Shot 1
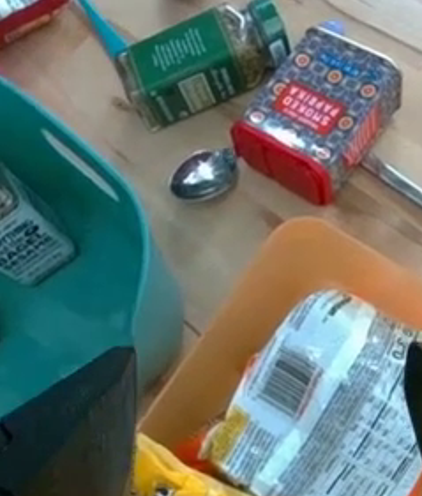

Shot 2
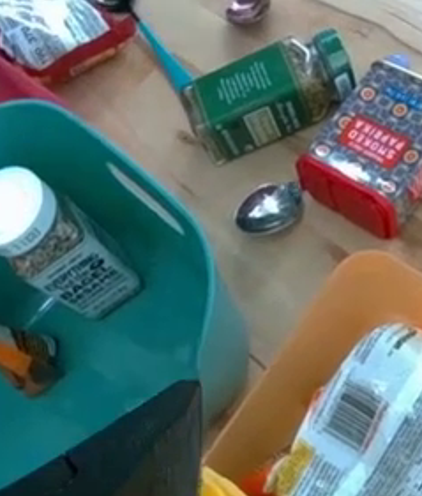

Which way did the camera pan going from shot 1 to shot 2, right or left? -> left
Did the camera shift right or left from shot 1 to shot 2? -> left
